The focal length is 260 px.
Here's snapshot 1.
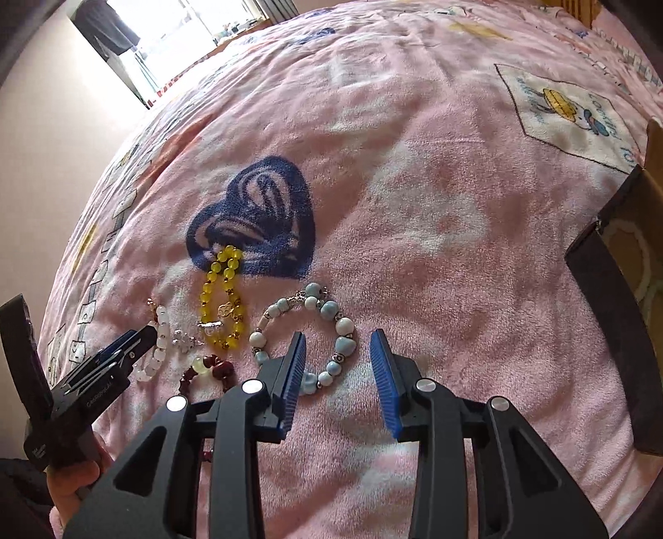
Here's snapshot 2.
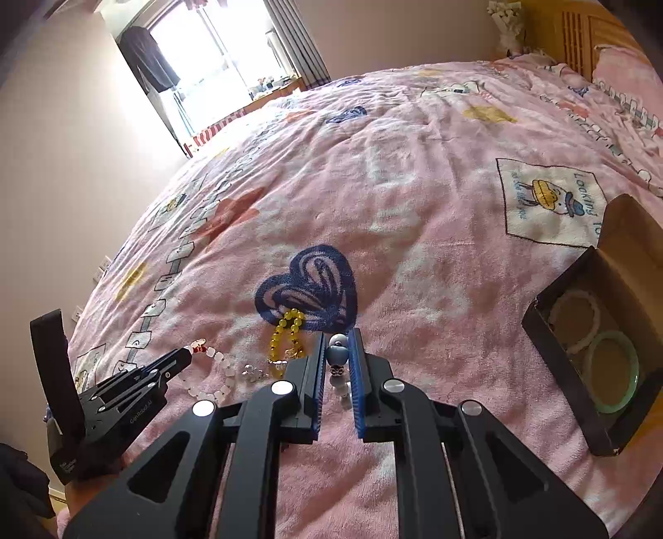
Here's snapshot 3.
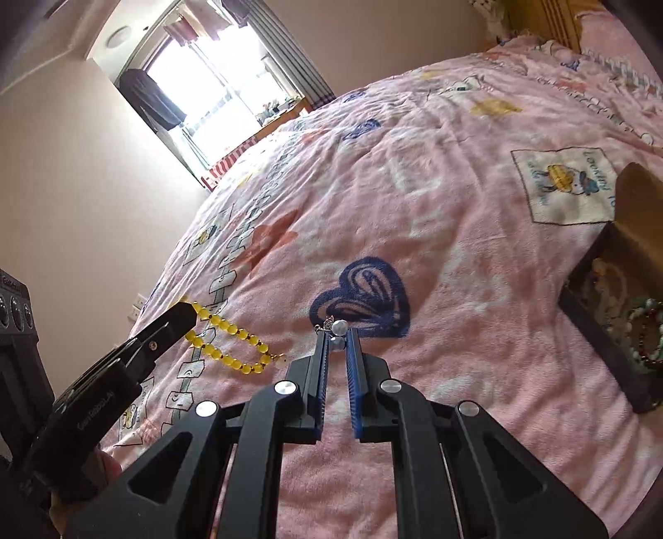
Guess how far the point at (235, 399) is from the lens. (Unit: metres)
It's 0.287m away.
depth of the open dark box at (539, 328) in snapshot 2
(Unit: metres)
0.140m from the camera.
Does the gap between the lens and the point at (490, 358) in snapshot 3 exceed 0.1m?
yes
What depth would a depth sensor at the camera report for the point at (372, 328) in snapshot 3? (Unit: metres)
Maybe 0.264m.
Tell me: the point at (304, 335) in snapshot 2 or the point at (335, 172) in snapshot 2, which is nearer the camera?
The nearer one is the point at (304, 335) in snapshot 2.
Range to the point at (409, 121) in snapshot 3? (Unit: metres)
The depth is 0.527m.
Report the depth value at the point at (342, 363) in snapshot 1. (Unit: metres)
It's 0.128m away.
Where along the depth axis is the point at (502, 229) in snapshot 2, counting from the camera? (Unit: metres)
It's about 0.223m away.
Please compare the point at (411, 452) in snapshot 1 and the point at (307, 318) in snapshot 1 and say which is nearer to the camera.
Pretty sure it's the point at (411, 452) in snapshot 1.
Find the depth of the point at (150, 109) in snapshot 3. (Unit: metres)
1.536m.
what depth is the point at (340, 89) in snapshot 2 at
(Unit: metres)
0.855m.
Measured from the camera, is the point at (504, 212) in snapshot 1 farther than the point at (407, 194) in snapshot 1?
no
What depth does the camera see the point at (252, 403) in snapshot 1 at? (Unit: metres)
Close to 0.068m.
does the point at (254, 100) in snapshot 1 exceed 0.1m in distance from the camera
yes
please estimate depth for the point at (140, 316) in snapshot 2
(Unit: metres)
About 0.365m from the camera.
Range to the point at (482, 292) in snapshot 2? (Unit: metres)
It's roughly 0.200m from the lens.
